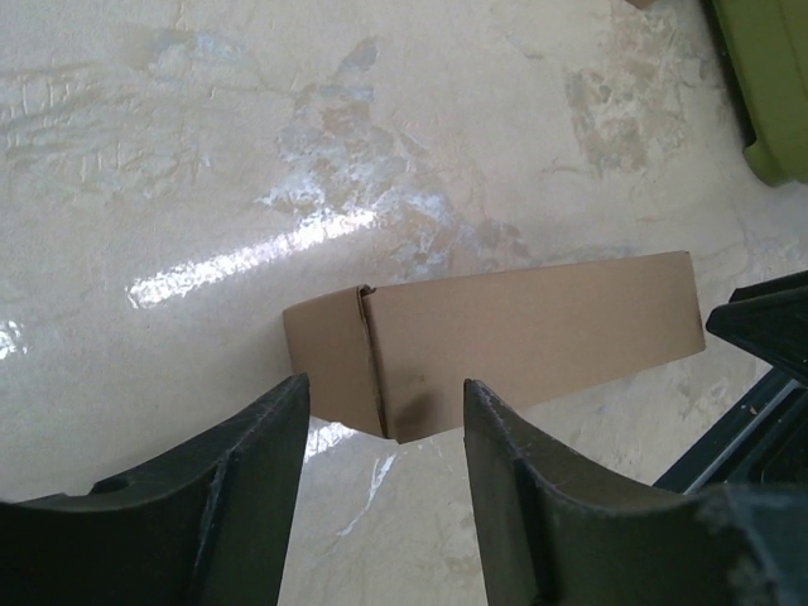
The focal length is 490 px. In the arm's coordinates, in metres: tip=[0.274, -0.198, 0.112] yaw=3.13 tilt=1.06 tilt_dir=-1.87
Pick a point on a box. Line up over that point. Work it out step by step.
Box: pixel (388, 354)
Going straight down, the gripper lands at: (370, 387)
Gap right in the picture ≈ 0.005 m
Gap up in the picture ≈ 0.011 m
Picture right, in the arm's axes = (cos(yaw), sin(yaw)) = (cos(3.13), sin(3.13)) = (-1.000, 0.012)
Picture up, in the arm's axes = (-sin(yaw), cos(yaw)) = (-0.012, -1.000)
Move = gap right × picture right + gap up × picture up = 0.005 × (-1.000, 0.012) + 0.011 × (-0.012, -1.000) = (-0.005, -0.011) m
New position = tip + move = (0.274, -0.198) + (-0.005, -0.011) = (0.269, -0.209) m
Length of the move = √((-0.005)² + (-0.011)²) = 0.012 m
Lined up before moving (within 0.02 m)? 0.012 < 0.02, so yes
